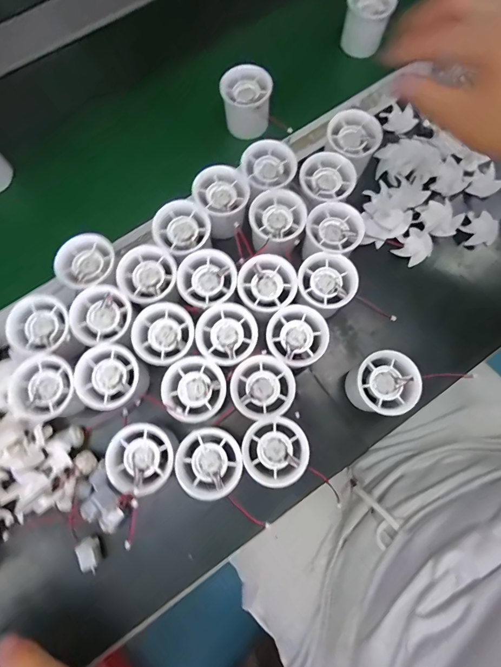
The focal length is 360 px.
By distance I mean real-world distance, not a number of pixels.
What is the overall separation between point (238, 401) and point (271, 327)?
2.98 inches

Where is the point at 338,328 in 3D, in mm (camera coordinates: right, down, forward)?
(94, -5, 385)

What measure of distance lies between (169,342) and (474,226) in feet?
1.17

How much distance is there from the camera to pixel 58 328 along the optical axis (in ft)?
1.12

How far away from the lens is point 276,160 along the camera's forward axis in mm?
380

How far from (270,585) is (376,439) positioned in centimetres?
23.7

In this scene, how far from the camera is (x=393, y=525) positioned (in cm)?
38.1

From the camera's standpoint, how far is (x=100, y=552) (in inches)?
13.13

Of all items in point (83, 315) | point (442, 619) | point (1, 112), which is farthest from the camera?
point (1, 112)

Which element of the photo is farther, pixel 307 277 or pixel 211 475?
pixel 307 277

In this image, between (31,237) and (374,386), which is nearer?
(374,386)

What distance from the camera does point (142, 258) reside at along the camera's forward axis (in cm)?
35.6

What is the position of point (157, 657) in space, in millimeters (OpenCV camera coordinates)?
(-249, 866, 965)

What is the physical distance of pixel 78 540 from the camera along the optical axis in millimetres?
326

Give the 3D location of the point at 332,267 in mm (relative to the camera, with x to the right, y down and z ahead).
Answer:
(81, -65, 356)

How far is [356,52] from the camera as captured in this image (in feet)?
1.54

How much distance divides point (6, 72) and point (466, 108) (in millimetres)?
725

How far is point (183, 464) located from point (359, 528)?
0.757ft

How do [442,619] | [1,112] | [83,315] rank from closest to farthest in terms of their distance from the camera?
1. [442,619]
2. [83,315]
3. [1,112]

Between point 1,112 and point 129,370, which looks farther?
point 1,112

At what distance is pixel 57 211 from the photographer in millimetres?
702

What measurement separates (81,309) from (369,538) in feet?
1.26

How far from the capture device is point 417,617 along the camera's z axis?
0.28m
